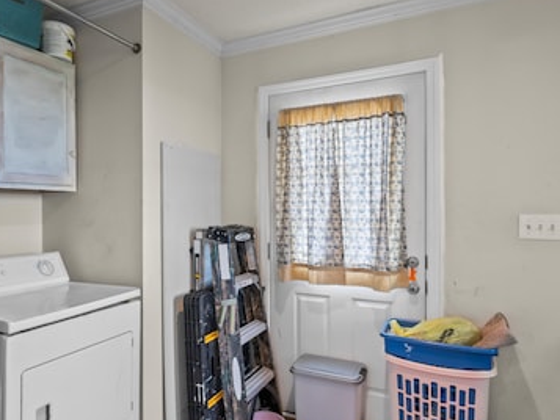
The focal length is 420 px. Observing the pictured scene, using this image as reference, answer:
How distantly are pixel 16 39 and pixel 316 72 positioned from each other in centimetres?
170

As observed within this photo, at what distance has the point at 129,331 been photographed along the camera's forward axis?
196 centimetres

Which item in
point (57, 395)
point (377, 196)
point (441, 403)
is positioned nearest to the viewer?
point (57, 395)

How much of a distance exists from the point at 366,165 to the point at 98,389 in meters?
1.86

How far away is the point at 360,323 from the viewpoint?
2.59 m

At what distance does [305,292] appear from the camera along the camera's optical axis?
8.95 ft

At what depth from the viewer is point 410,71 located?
2486 millimetres

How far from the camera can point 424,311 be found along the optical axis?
246cm

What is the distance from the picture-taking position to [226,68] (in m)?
2.94

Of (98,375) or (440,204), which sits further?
(440,204)

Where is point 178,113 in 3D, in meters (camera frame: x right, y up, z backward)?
(-0.62, 0.57, -2.45)

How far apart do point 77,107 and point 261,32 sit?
50.1 inches

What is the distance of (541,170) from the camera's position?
2250 millimetres

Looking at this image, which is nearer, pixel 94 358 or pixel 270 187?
pixel 94 358

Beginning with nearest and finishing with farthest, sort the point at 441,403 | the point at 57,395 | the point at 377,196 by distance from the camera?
the point at 57,395, the point at 441,403, the point at 377,196

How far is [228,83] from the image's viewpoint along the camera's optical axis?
9.60 ft

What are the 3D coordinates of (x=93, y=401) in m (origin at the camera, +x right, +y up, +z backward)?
(-0.83, -0.85, -1.73)

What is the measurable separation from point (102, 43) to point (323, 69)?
1.33 meters

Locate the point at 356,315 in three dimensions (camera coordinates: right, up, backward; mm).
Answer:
(451, -648, -2597)

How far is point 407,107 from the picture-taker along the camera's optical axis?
2516 millimetres

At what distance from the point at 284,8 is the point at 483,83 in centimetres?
117

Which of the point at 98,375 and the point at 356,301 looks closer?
the point at 98,375

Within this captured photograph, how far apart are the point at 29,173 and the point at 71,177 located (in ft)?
0.86
